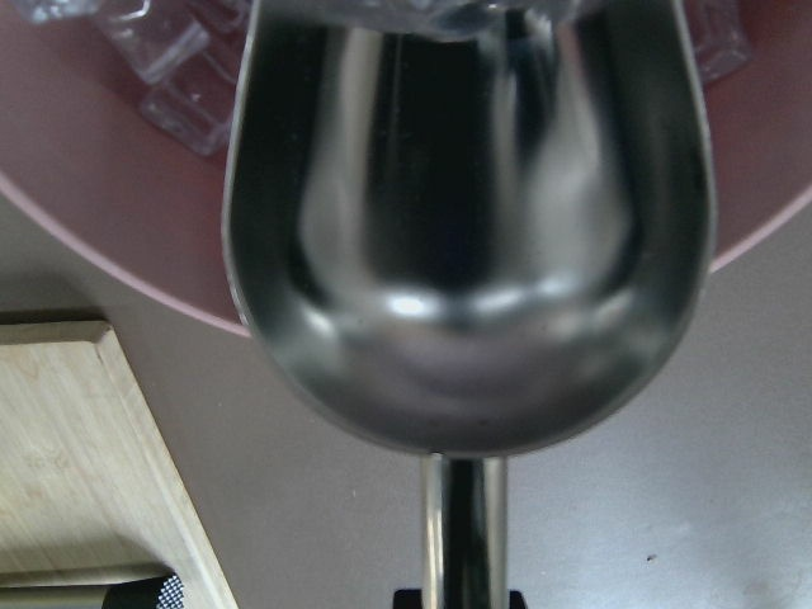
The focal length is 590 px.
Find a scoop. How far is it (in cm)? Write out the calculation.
Location: (470, 254)
Edges: (236, 304), (694, 304)
Span in the image = 694 − 236 = 458 px
True span ≈ 10.1 cm
Depth = focal length × true span / span in the image = 590 × 10.1 / 458 = 13.0 cm
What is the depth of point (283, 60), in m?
0.132
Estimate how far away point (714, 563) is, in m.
0.371
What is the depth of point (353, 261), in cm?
13.1
